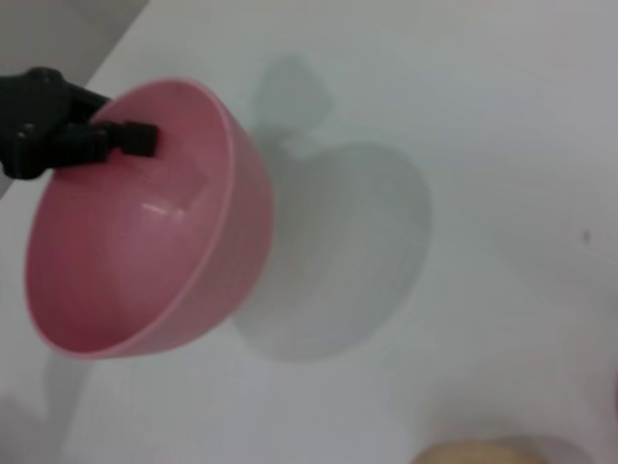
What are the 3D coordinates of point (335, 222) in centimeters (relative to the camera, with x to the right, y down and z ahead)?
(1.3, -0.7, 38.4)

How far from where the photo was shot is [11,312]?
0.56 meters

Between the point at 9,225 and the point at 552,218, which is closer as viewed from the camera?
the point at 552,218

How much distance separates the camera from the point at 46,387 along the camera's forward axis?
1.556 feet

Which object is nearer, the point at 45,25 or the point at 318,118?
the point at 318,118

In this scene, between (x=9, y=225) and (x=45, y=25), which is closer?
(x=9, y=225)

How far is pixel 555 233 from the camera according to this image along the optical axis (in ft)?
0.98

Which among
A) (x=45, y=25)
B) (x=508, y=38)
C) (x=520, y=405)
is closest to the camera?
(x=520, y=405)

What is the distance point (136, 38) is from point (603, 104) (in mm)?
543

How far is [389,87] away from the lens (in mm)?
416

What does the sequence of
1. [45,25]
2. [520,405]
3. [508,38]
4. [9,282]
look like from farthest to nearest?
[45,25] → [9,282] → [508,38] → [520,405]

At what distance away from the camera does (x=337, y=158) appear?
16.18 inches

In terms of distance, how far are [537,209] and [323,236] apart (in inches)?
5.32

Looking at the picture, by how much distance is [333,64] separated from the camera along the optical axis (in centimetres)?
46.3

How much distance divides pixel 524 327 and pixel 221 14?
46.0 cm

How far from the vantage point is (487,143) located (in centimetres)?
34.7

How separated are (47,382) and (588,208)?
418 millimetres

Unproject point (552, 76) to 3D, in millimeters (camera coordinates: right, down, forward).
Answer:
(139, -92, 345)

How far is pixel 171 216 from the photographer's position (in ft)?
1.26

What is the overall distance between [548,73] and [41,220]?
1.030ft

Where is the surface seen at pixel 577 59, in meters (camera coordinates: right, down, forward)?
(0.152, -0.101, 0.341)

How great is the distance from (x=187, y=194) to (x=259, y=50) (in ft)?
0.69

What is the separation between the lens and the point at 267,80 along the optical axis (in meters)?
0.50
